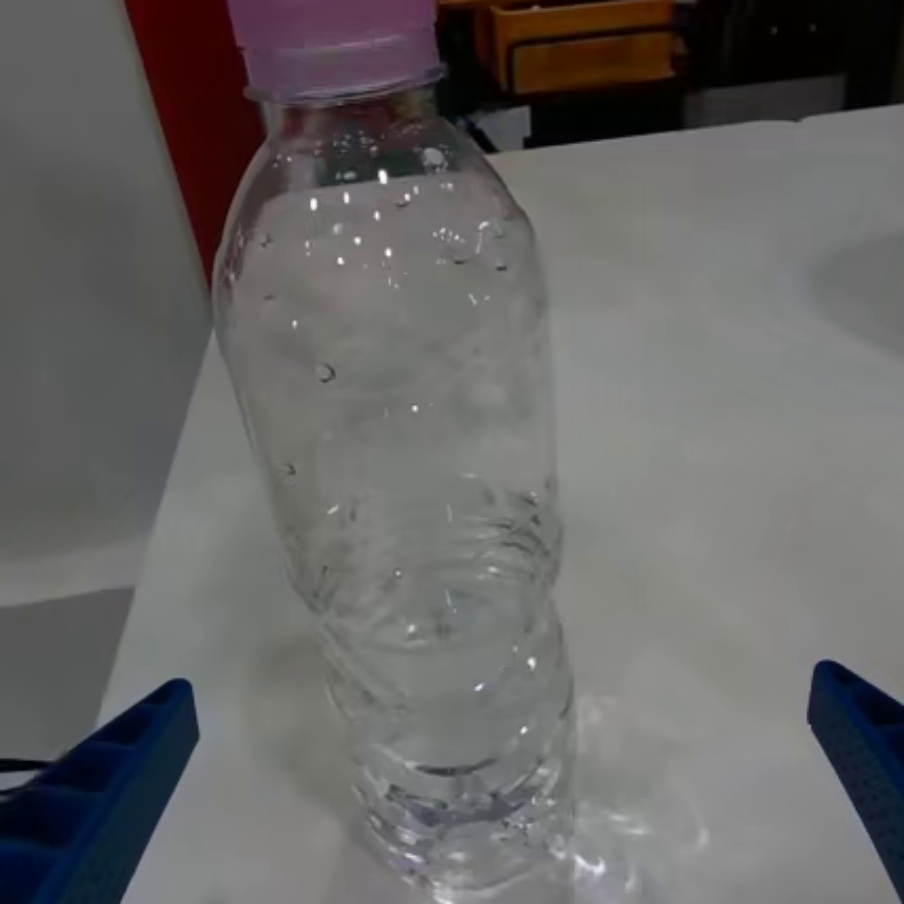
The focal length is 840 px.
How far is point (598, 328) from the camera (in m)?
0.50
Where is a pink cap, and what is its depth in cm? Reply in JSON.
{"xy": [379, 15], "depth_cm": 12.2}
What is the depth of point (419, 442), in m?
0.15
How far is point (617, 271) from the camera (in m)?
0.58
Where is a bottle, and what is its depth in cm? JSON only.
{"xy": [381, 330], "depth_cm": 13.4}
